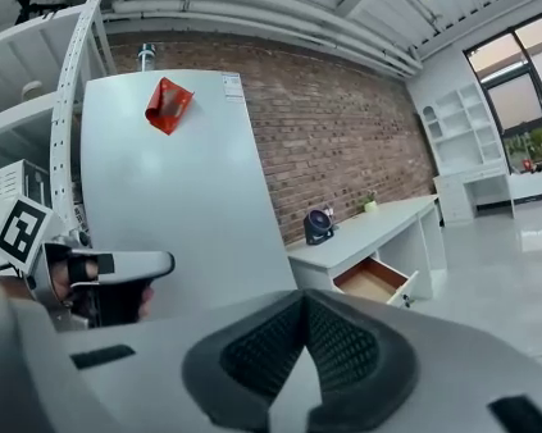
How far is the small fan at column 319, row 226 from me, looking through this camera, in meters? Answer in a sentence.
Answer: Seen from the camera, the small fan at column 319, row 226 lies at a depth of 1.1 metres.
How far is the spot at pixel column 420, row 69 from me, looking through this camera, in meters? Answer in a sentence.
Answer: Seen from the camera, the spot at pixel column 420, row 69 lies at a depth of 2.0 metres.
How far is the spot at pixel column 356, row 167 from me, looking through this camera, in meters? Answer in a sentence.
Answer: Seen from the camera, the spot at pixel column 356, row 167 lies at a depth of 1.6 metres.
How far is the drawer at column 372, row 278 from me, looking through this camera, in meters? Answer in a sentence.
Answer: Seen from the camera, the drawer at column 372, row 278 lies at a depth of 0.9 metres.
